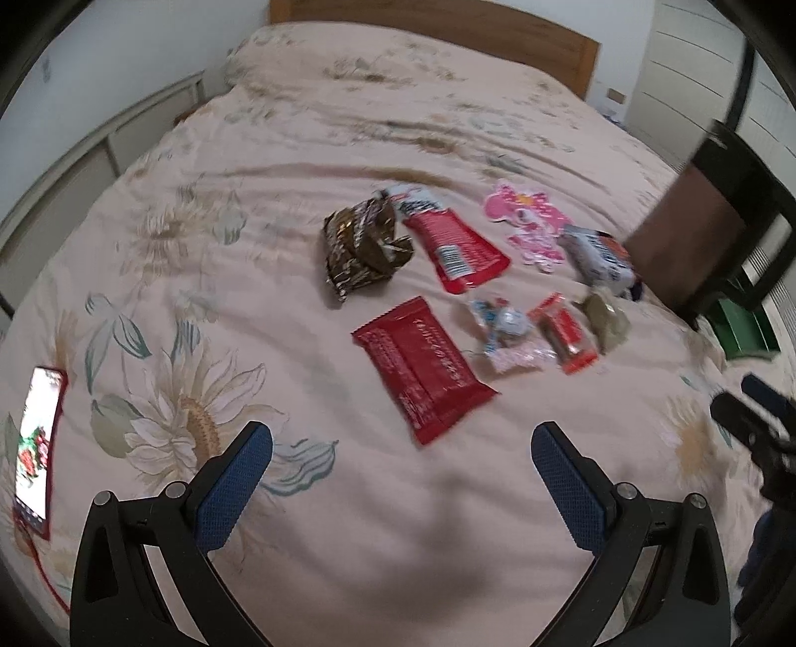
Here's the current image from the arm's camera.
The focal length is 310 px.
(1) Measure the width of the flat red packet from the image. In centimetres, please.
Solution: 5.0 cm
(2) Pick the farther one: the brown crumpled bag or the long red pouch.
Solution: the long red pouch
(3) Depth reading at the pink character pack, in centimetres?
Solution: 25.7 cm
